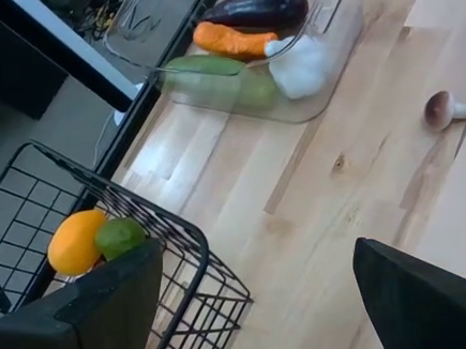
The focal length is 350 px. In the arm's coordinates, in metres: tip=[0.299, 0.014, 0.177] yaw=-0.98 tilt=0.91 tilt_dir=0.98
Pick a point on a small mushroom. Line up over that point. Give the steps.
Small mushroom: pixel (445, 111)
Going straight down, the gripper lands at: (353, 318)
Gap right in the image ~ 0.094 m
Gap up in the image ~ 0.142 m
Image right, in the arm's axes = (cos(yaw), sin(yaw)) = (cos(-0.98), sin(-0.98)) = (0.557, -0.830)
Image up, in the arm's axes = (-sin(yaw), cos(yaw)) = (0.830, 0.557)
Move = gap right * image right + gap up * image up = 0.094 * (0.557, -0.830) + 0.142 * (0.830, 0.557) = (0.170, 0.001) m
Target = tip + move = (0.299, 0.014) + (0.170, 0.001) = (0.469, 0.015) m
Distance to move = sqrt(0.170**2 + 0.001**2) = 0.170 m
Lined up already (within 0.02 m)? 0.170 >= 0.02, so no
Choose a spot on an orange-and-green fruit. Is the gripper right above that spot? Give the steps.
Orange-and-green fruit: pixel (73, 254)
Going straight down, the gripper lands at: (353, 318)
Gap right in the image ~ -0.274 m
Gap up in the image ~ 0.076 m
Image right, in the arm's axes = (cos(yaw), sin(yaw)) = (cos(-0.98), sin(-0.98)) = (0.557, -0.830)
Image up, in the arm's axes = (-sin(yaw), cos(yaw)) = (0.830, 0.557)
Move = gap right * image right + gap up * image up = -0.274 * (0.557, -0.830) + 0.076 * (0.830, 0.557) = (-0.090, 0.270) m
Target = tip + move = (0.299, 0.014) + (-0.090, 0.270) = (0.209, 0.284) m
Distance to move = sqrt((-0.090)**2 + 0.270**2) = 0.285 m
Lined up (within 0.02 m)? 0.285 >= 0.02, so no
